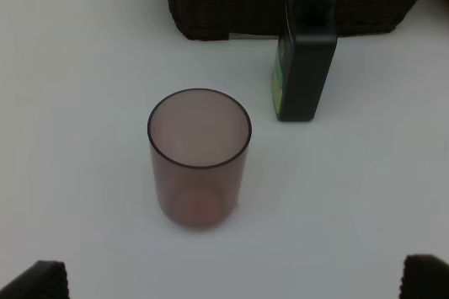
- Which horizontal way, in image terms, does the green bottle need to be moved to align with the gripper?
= left
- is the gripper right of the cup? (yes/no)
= yes
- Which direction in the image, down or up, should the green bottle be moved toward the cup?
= down
